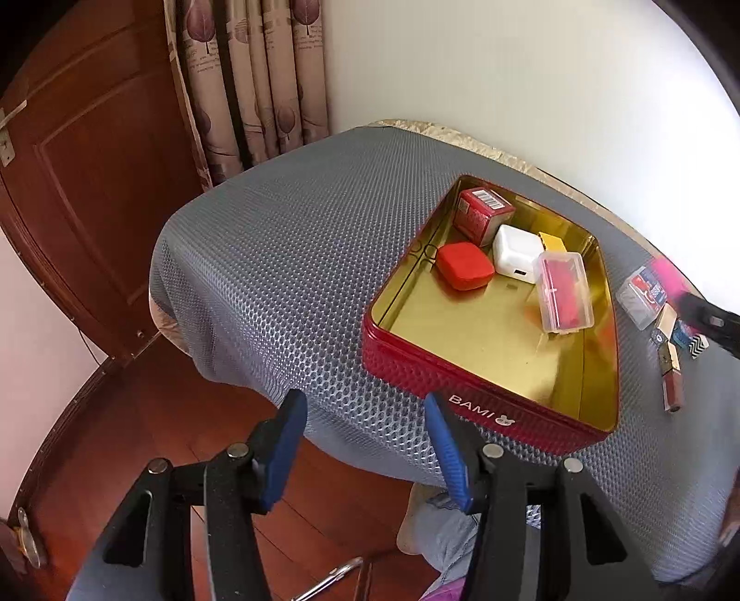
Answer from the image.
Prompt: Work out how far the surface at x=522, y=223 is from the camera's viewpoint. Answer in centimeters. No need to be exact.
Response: Relative to the camera, the surface at x=522, y=223 sits at a depth of 27 cm.

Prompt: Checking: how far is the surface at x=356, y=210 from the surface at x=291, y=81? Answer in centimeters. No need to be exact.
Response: The distance of the surface at x=356, y=210 from the surface at x=291, y=81 is about 61 cm.

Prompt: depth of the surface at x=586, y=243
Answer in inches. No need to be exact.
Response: The surface at x=586, y=243 sits 9 in from the camera.

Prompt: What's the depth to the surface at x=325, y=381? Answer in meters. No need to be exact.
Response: The estimated depth of the surface at x=325, y=381 from the camera is 0.19 m.

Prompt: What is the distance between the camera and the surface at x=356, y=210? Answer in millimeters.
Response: The camera sees the surface at x=356, y=210 at a depth of 296 mm.

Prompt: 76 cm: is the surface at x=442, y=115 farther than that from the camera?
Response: No.

